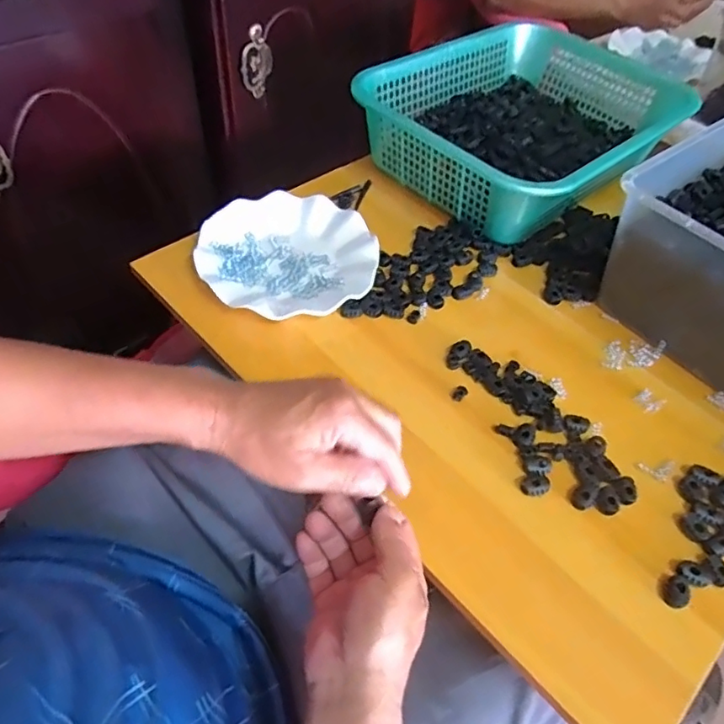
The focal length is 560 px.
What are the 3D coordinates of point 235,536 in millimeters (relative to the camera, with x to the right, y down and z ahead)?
(-104, 143, 460)

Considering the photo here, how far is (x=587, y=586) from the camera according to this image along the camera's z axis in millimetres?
425

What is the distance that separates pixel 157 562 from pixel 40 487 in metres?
0.122

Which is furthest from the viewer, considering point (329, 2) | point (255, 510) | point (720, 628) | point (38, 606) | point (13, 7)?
point (329, 2)

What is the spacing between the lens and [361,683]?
1.000 ft

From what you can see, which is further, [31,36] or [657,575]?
[31,36]

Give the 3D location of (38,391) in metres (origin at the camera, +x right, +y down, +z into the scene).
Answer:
(-0.188, 0.017, 0.326)

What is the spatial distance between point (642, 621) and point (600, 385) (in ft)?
0.668

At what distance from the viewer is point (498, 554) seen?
45.2 centimetres

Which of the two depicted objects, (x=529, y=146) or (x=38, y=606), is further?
(x=529, y=146)

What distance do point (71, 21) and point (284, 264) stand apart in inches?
13.46

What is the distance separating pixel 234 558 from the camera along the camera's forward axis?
0.453m

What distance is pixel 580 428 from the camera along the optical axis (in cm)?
48.7

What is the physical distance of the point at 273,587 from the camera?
1.441 ft

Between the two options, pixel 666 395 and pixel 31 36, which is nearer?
pixel 666 395

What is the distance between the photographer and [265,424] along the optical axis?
347 mm

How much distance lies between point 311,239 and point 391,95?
24.0cm

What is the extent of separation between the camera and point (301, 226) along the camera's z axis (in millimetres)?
626

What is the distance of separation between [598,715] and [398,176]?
580 millimetres

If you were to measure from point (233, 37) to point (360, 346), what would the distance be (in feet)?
1.486

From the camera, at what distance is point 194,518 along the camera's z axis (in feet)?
1.541

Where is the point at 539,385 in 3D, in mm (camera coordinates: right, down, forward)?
(162, 22, 513)

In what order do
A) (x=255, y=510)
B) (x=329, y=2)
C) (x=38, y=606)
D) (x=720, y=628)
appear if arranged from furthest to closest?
1. (x=329, y=2)
2. (x=255, y=510)
3. (x=720, y=628)
4. (x=38, y=606)
